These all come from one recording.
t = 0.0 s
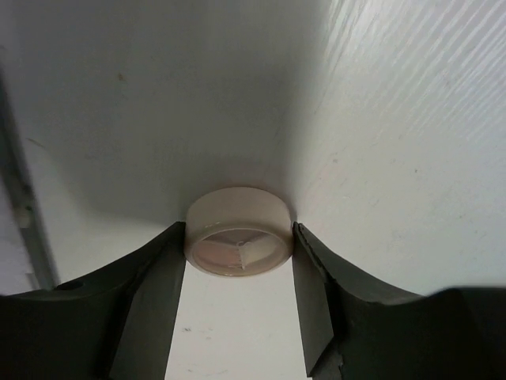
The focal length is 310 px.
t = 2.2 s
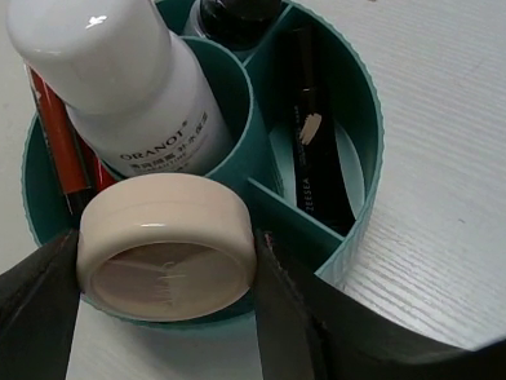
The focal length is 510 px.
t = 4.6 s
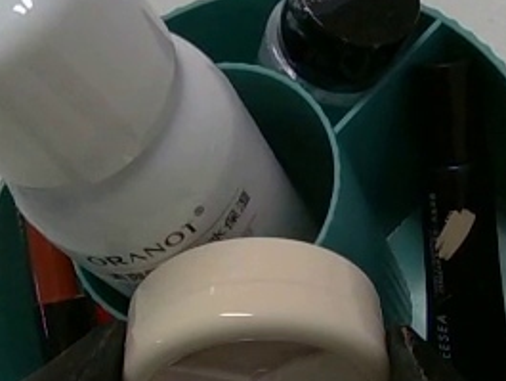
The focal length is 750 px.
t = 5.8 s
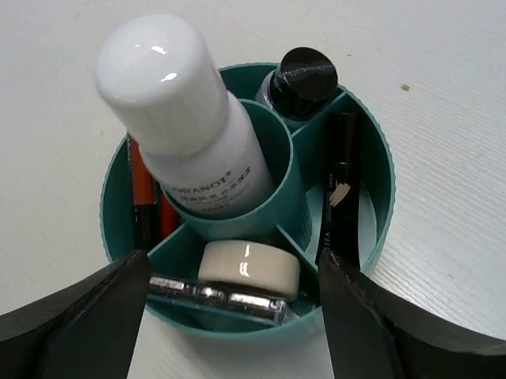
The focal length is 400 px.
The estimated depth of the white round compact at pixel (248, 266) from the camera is 7 inches.
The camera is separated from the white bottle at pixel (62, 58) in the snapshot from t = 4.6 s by 4 inches.
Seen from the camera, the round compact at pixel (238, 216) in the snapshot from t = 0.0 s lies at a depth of 5 inches.
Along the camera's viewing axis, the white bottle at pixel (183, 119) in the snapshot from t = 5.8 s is 5 inches out.
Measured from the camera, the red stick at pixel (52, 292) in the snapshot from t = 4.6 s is 8 inches away.
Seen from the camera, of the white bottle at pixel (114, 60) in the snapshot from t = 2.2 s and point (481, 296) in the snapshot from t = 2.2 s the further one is point (481, 296) in the snapshot from t = 2.2 s.
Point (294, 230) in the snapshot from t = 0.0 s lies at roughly 5 inches from the camera.
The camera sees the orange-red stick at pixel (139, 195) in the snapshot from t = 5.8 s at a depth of 8 inches.
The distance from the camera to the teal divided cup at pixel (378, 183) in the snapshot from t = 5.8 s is 8 inches.
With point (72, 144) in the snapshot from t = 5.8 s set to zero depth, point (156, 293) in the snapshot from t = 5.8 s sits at -7 inches.
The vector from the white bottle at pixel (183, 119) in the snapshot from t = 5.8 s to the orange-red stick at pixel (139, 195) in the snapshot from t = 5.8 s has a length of 4 inches.
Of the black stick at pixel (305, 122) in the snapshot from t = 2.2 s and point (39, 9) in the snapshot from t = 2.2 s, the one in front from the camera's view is point (39, 9) in the snapshot from t = 2.2 s.
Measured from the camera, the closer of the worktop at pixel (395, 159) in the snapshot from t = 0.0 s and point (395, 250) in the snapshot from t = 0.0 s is the worktop at pixel (395, 159) in the snapshot from t = 0.0 s.
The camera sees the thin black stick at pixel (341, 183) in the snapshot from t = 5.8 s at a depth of 8 inches.
